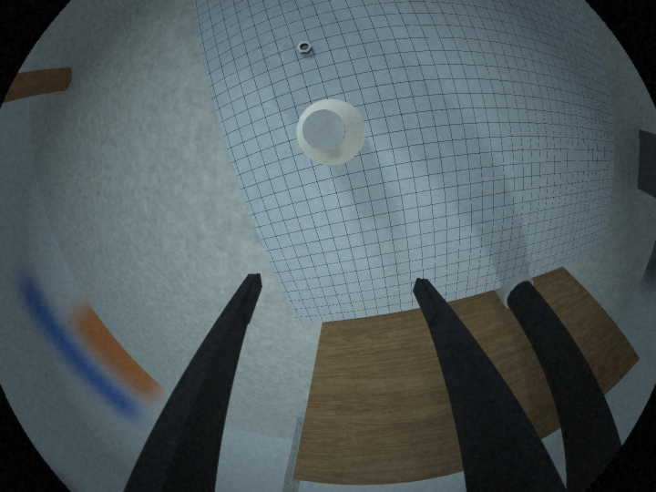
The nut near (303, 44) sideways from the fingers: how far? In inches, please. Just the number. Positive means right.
-1.6

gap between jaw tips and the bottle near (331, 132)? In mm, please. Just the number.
102

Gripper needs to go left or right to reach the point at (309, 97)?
left

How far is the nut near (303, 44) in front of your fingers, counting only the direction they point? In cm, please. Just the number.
24.4

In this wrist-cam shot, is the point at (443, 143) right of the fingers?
yes

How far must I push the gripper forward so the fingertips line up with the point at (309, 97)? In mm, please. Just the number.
247

